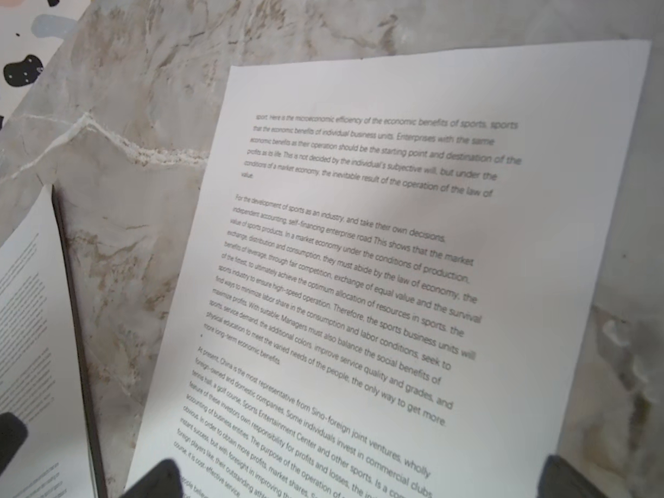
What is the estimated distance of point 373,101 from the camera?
0.565 ft

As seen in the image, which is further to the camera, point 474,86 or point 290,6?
point 290,6

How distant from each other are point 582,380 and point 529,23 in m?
0.12

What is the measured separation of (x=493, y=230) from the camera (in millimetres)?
132

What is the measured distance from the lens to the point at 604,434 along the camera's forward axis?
103mm

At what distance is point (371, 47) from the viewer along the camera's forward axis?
0.18 meters

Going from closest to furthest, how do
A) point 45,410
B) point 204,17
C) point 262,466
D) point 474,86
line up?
point 474,86 → point 262,466 → point 204,17 → point 45,410

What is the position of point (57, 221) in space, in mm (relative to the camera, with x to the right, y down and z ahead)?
(-226, -20, 323)

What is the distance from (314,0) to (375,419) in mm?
202

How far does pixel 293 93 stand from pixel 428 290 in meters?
0.12

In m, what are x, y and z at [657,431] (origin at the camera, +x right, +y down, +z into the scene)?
(0.096, 0.050, 0.097)

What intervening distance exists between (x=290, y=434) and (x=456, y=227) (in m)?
0.11

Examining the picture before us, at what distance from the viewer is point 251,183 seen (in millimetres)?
208

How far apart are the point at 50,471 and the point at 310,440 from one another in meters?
0.23

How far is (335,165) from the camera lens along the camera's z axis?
178 mm

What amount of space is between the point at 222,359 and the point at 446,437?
0.12 meters

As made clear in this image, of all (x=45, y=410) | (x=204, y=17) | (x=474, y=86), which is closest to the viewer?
(x=474, y=86)

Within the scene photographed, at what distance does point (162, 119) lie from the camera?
26.9 centimetres

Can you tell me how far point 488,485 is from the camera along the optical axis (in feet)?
0.39

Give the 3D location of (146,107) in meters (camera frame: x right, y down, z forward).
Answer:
(-0.134, -0.096, 0.283)

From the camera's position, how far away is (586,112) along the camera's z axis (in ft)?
0.40

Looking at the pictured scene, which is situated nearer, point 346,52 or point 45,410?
point 346,52

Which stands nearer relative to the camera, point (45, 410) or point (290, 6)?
point (290, 6)
